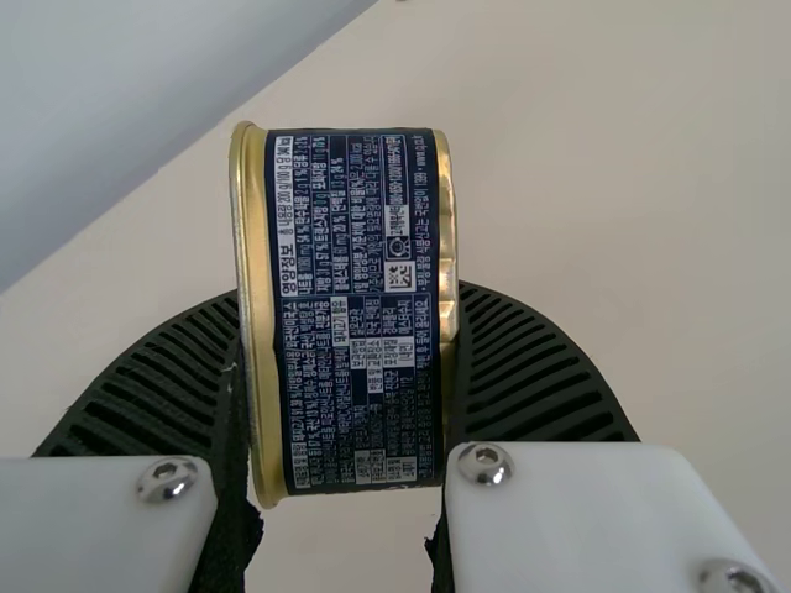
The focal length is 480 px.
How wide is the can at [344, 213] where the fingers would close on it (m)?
About 0.047m.
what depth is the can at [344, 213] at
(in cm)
Estimated at 10.2cm.
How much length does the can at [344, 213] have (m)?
It measures roughly 0.080m.
